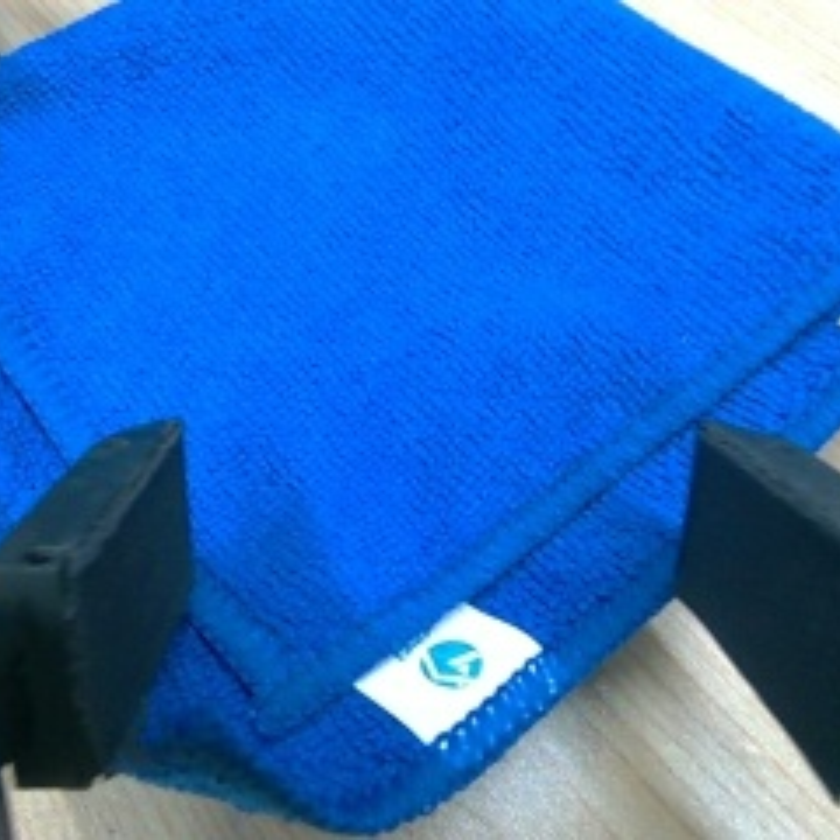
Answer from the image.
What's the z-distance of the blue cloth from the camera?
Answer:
13.5 cm
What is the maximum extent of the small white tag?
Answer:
1.9 cm
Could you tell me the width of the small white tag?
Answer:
1.1 cm
